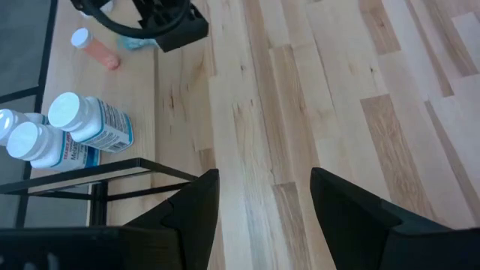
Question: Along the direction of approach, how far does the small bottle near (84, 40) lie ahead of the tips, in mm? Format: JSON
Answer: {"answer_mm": 232}

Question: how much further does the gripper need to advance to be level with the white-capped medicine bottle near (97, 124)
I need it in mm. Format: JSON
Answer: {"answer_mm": 152}

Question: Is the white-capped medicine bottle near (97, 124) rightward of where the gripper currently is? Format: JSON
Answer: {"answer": false}

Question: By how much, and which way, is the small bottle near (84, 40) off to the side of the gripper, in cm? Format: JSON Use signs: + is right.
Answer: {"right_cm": -21.2}

